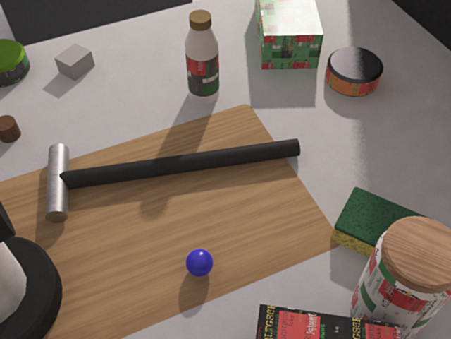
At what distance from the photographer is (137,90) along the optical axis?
76.1 cm

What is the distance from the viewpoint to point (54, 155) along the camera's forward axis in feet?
2.115

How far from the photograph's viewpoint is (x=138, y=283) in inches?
22.05

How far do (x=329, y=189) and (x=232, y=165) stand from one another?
0.435 ft

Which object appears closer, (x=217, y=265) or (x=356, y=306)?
(x=356, y=306)

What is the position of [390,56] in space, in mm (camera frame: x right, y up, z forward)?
(275, 188, 810)

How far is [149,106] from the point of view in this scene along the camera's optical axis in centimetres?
73.9

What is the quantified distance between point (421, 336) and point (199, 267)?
0.250 m

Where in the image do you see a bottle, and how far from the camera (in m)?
(202, 58), 0.674 m

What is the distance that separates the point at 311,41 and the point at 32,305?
0.532 metres

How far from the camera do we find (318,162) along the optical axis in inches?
26.36

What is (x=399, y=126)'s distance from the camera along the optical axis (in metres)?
0.711

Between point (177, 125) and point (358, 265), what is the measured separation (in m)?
0.320

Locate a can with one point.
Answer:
(354,71)

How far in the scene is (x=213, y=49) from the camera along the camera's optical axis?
0.670m

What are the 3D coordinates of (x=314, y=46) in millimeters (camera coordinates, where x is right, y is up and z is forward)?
(139, 190, 757)

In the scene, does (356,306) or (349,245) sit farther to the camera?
(349,245)

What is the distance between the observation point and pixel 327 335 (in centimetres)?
44.7

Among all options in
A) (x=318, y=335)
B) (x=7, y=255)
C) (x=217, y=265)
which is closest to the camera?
(x=318, y=335)
